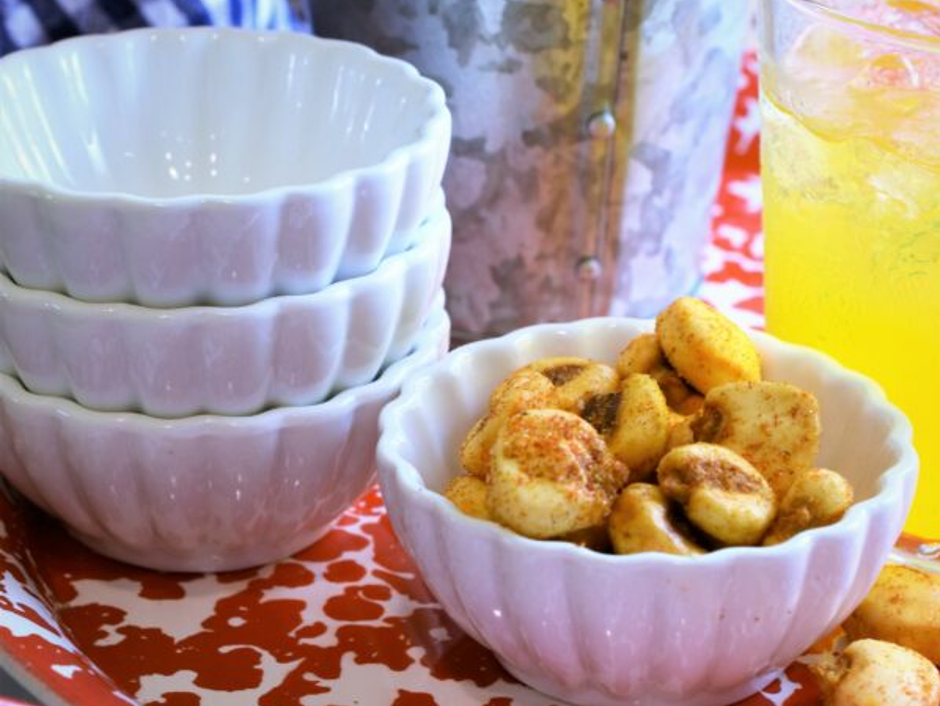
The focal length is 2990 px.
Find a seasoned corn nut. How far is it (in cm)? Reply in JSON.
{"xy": [550, 474], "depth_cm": 46.3}
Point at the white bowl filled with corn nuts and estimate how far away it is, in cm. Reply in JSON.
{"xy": [648, 502], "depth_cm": 46.4}
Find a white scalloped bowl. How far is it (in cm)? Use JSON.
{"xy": [643, 595], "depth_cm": 45.6}
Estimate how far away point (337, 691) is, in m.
0.492
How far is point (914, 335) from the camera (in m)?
0.522
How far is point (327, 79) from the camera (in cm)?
56.7
